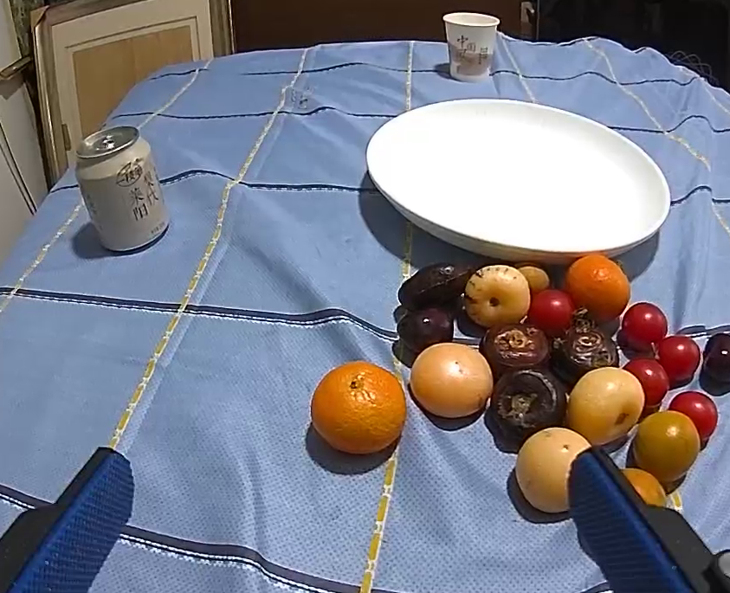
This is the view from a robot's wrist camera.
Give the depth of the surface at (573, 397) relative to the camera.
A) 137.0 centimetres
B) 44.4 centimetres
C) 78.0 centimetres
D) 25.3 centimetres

D

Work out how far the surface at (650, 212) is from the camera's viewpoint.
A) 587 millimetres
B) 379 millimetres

B

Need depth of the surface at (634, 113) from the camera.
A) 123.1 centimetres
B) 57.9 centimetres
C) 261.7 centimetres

B

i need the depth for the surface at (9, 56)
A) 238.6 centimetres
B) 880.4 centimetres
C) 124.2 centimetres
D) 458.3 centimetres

C

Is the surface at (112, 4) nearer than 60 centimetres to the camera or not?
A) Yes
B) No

B

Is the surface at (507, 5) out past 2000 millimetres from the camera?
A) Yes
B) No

B

